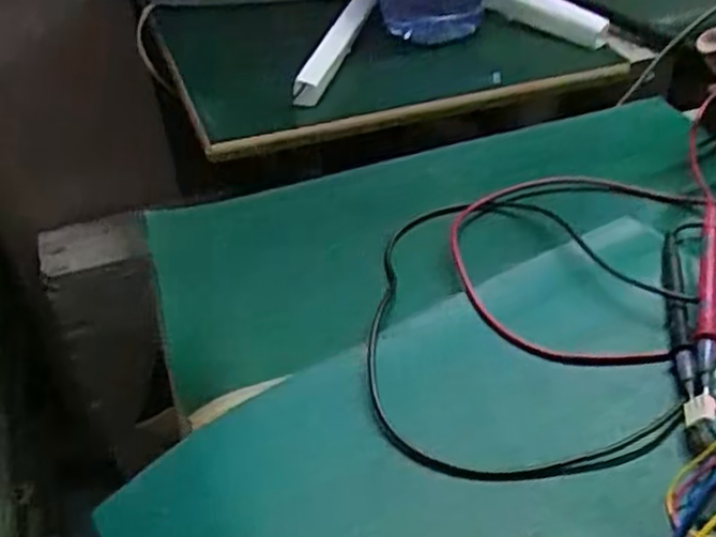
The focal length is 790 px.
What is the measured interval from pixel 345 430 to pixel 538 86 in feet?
1.433

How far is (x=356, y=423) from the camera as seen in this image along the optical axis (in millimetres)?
386

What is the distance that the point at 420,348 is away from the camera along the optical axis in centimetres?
41.9

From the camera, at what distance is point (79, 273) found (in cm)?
112.4

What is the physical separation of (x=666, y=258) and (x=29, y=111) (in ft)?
2.940

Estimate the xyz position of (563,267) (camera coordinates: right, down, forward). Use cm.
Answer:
(12.0, 0.0, 45.8)

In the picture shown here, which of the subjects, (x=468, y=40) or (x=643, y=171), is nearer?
(x=643, y=171)

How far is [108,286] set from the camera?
1129mm

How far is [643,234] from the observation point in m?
0.487

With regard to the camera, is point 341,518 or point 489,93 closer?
point 341,518

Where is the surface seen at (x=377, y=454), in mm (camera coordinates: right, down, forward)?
(9, 88, 377)

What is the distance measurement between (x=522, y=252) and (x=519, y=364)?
0.086 metres

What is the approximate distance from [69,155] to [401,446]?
896 millimetres

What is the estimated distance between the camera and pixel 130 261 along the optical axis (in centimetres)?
109.8

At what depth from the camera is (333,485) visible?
37.4cm

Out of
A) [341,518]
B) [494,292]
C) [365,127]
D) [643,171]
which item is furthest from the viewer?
[365,127]

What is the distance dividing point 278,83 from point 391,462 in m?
0.817

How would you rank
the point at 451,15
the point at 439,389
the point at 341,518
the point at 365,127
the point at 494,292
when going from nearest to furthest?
1. the point at 341,518
2. the point at 439,389
3. the point at 494,292
4. the point at 365,127
5. the point at 451,15

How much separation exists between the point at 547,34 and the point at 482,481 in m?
0.574

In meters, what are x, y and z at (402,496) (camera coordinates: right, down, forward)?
(0.021, 0.105, 0.363)

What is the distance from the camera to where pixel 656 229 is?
1.610 feet

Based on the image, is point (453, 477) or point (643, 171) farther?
point (643, 171)
